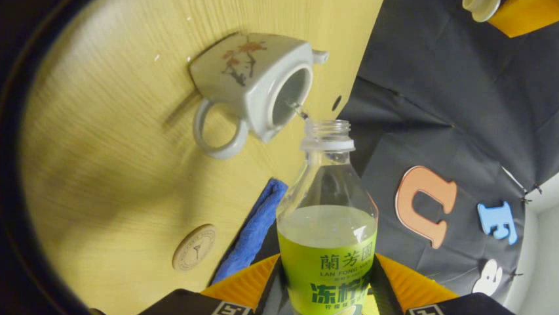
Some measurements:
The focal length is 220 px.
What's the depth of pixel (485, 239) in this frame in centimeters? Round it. 55 cm
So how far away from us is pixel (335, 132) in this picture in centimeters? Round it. 11 cm
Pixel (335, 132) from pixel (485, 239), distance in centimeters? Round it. 113 cm
